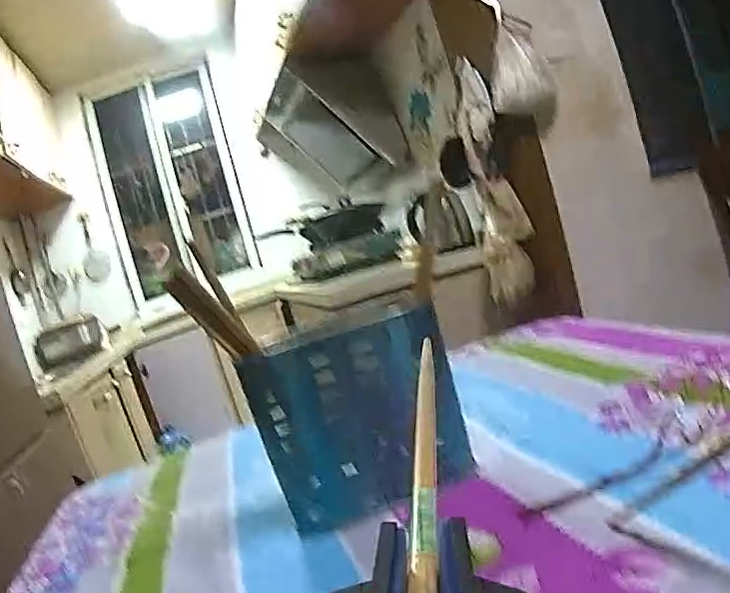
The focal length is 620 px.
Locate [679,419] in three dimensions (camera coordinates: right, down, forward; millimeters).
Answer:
(239, 88, 416)

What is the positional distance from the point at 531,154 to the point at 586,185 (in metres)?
0.175

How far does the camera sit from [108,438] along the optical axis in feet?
5.989

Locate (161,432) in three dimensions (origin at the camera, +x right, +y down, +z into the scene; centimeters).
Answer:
(-104.3, 65.8, 293.9)

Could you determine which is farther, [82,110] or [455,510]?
[82,110]

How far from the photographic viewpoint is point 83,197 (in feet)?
10.713

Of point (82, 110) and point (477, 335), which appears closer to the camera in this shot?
point (477, 335)

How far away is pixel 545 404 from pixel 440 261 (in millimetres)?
1285

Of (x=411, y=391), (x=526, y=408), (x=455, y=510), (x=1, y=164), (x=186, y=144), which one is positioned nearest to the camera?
(x=455, y=510)

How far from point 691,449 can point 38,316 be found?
3.356 m

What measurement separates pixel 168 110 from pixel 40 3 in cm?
136.6

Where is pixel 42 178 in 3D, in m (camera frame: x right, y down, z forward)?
(-1.500, -0.598, 2.550)

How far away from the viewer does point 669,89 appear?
1.741 meters

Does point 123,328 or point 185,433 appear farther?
point 123,328

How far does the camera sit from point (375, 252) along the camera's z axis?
2291mm

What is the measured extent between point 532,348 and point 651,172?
3.793ft

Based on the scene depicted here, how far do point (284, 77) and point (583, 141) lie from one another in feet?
4.223

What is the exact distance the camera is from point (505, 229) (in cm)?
161.3

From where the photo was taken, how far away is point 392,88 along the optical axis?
2.340 m

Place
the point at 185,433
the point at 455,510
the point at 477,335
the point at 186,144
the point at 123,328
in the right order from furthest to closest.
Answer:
the point at 186,144
the point at 123,328
the point at 185,433
the point at 477,335
the point at 455,510

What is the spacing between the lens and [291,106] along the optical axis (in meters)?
2.607

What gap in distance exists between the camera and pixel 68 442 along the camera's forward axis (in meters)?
1.531

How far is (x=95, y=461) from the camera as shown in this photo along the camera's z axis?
1.619 m
